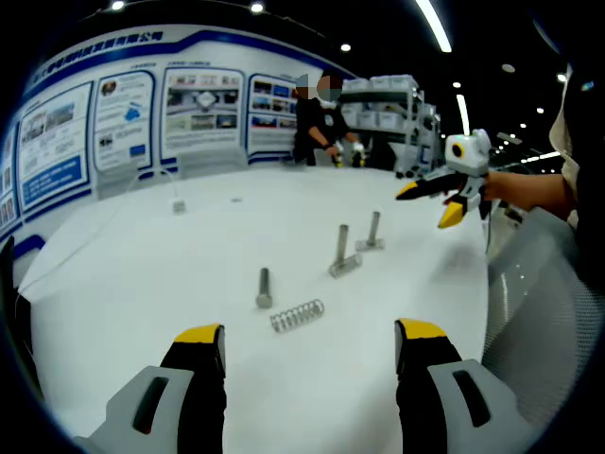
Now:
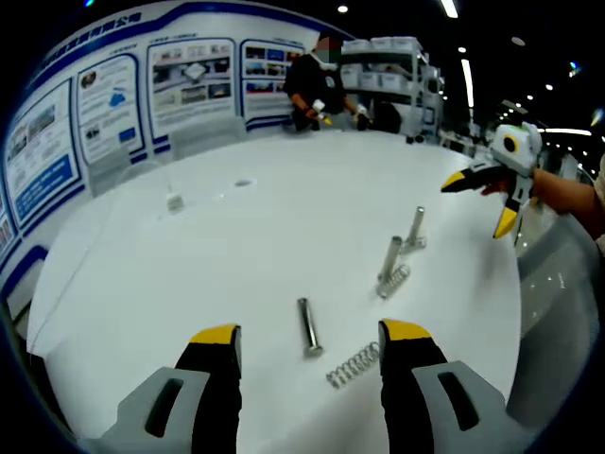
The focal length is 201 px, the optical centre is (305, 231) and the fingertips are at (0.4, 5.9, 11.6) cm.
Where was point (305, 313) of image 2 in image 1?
[265, 276]
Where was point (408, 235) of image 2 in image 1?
[367, 237]
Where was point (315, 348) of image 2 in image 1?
[264, 296]
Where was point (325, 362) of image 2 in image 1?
[272, 310]
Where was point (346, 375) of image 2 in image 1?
[288, 322]
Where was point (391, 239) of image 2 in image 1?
[339, 227]
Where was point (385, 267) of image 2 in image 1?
[337, 251]
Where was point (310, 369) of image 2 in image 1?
[259, 315]
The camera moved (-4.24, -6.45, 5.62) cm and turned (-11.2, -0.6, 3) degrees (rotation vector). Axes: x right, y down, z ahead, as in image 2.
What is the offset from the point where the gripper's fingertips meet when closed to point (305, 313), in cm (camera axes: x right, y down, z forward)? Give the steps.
Match in image 1: (265, 276)
Lens distortion: small
Corrected for the turn = (265, 276) rotated by (11.2, 0.6, -3) degrees = (269, 238)
Shift in y = 238 - 313 = -75 px
Pixels from centre = 238 - 231 = 7 px
Depth = (focal length * move down - pixels from centre * move ahead) / shift = (201 * (-6.45) - 7 * 5.62) / (-75) = (-1296.45 - 39.34) / (-75) = -1335.79 / (-75) = 17.8 cm
Right of the camera ~ 0.0 cm
Down from the camera ~ 7.7 cm
Offset = (right, down, depth) - fingertips = (0.0, 7.7, 17.8) - (0.4, 5.9, 11.6) = (-0.4, 1.8, 6.2) cm
Between the fingers? no
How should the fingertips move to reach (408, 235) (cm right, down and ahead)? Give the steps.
Match in image 1: (367, 237)
Lens distortion: small
Corrected for the turn = (367, 237) rotated by (11.2, 0.6, -3) degrees = (369, 194)
Shift in y = 194 - 235 = -41 px
Pixels from centre = 194 - 231 = -37 px
Depth = (focal length * move down - pixels from centre * move ahead) / shift = (201 * (-6.45) - (-37) * 5.62) / (-41) = (-1296.45 - (-207.94)) / (-41) = -1088.51 / (-41) = 26.5 cm
Right of the camera ~ 15.0 cm
Down from the camera ~ 0.7 cm
Offset = (right, down, depth) - fingertips = (15.0, 0.7, 26.5) - (0.4, 5.9, 11.6) = (14.6, -5.2, 14.9) cm
Between the fingers? no
